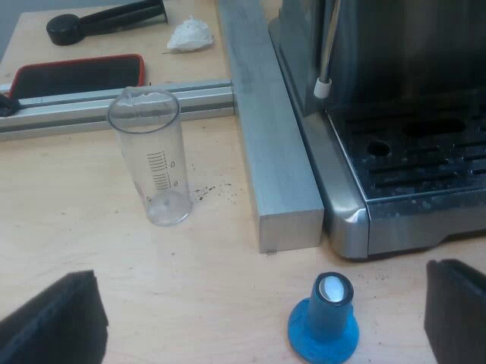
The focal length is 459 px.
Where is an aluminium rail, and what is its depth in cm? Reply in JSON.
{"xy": [68, 111], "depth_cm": 47.3}
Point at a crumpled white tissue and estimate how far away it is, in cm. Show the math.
Pixel: (190, 34)
Endpoints: (170, 37), (211, 32)
Size in pixels = sqrt((211 - 170)**2 + (37 - 32)**2) = 41 px
Real size ~ 5.2 cm
Distance from the camera = focal length * real size / size in pixels = 459 * 5.2 / 41 = 58.2 cm
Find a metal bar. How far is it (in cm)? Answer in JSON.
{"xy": [269, 129], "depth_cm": 41.4}
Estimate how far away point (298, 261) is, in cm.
38.1
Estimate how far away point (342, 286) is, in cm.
28.4
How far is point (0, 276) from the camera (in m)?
0.38
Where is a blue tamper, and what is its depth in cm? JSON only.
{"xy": [324, 318], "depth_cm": 29.4}
